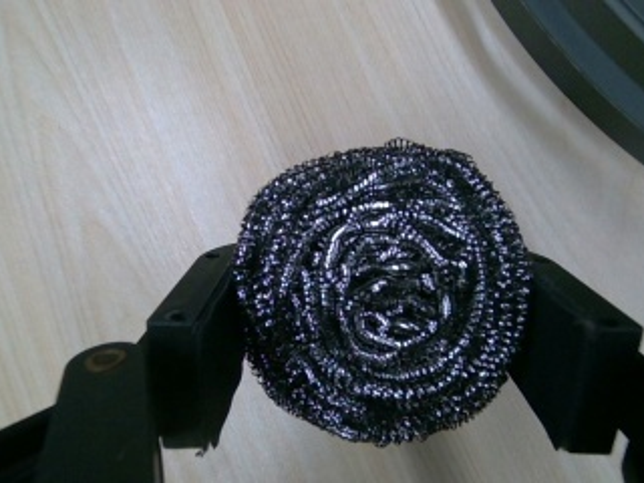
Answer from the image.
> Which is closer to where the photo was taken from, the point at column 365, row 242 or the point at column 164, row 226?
The point at column 365, row 242
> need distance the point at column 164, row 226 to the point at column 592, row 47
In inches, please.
6 inches
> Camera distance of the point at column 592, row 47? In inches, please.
5 inches
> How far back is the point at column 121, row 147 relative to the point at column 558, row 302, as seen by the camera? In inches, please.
4 inches
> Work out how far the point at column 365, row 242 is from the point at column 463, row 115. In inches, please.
4 inches
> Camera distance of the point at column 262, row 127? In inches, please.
6 inches
